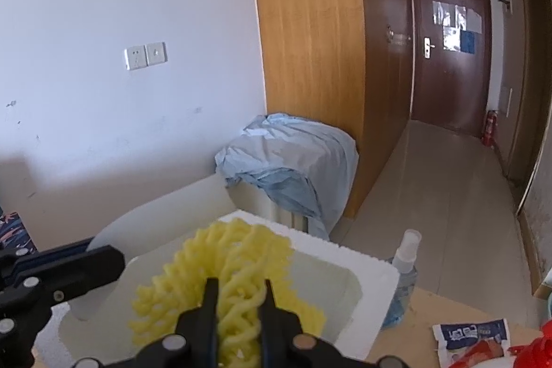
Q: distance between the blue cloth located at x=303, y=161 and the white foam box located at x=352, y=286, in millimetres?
The real-world distance between the blue cloth located at x=303, y=161 and the white foam box located at x=352, y=286 is approximately 1058 millimetres.

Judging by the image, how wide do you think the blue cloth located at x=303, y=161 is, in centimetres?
For the blue cloth located at x=303, y=161, the width is 63.2 centimetres.

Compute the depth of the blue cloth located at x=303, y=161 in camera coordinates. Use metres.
The z-distance from the camera to the blue cloth located at x=303, y=161 is 1.165 metres.

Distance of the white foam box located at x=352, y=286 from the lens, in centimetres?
Seen from the camera, the white foam box located at x=352, y=286 lies at a depth of 16.0 centimetres.

